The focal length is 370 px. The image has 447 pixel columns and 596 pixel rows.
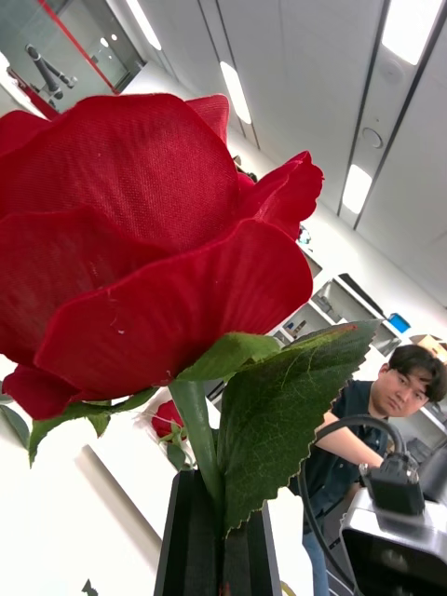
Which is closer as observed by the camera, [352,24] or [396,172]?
[352,24]

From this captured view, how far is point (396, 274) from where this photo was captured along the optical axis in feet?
17.222

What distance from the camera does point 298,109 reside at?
13.444 ft

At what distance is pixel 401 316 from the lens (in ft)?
16.960

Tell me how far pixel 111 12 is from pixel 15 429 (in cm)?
685.9

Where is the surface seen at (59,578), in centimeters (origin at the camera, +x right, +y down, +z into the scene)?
(-17.1, 29.5, 37.9)

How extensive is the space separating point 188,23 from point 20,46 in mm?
2328

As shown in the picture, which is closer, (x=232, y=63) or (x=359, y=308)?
(x=232, y=63)

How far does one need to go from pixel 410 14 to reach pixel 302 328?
3.818 m

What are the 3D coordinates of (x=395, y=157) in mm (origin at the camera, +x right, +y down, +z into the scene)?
(1654, -1340, 3450)

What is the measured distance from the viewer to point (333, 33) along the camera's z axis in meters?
2.860

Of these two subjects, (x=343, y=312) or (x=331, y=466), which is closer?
(x=331, y=466)

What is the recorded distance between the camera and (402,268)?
17.252ft

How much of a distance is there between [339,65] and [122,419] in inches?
136.90

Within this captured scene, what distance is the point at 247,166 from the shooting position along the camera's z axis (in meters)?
5.798

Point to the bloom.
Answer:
[140, 242]

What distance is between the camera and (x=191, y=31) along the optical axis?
4490mm

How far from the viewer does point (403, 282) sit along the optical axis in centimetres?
521.8
